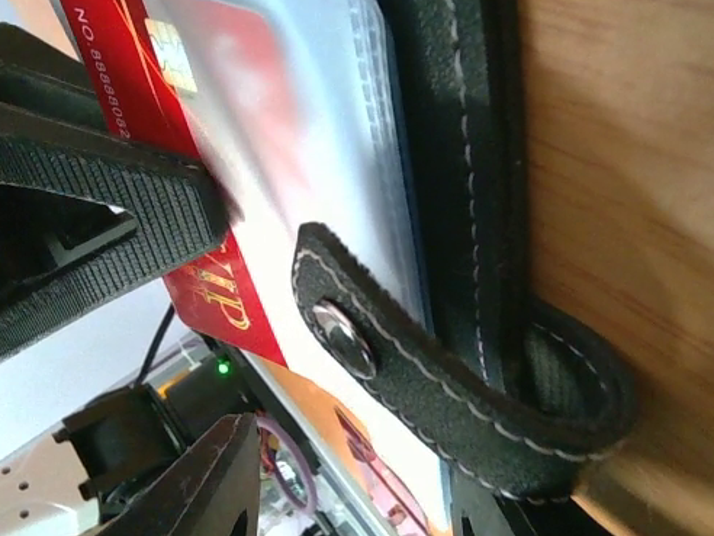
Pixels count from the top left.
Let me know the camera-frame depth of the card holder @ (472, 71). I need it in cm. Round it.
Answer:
5cm
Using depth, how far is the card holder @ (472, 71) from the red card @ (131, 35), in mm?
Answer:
65mm
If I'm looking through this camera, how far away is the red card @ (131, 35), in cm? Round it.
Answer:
9cm
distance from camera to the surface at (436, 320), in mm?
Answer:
73mm
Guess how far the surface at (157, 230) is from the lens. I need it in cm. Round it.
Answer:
10cm
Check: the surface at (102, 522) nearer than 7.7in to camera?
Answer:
no
